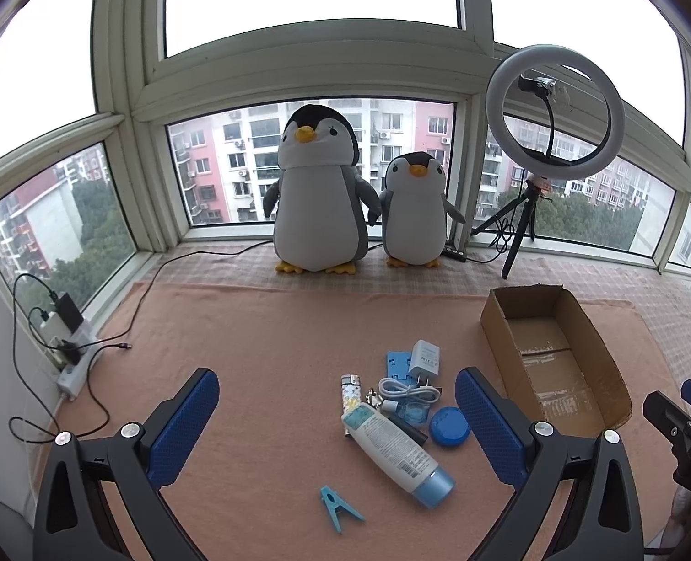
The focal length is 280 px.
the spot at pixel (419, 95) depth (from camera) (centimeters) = 41.4
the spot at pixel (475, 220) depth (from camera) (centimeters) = 58.2
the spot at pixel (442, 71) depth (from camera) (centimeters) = 34.9
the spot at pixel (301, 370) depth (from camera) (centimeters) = 34.8
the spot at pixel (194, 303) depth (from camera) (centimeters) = 45.0
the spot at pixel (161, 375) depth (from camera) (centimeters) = 32.7
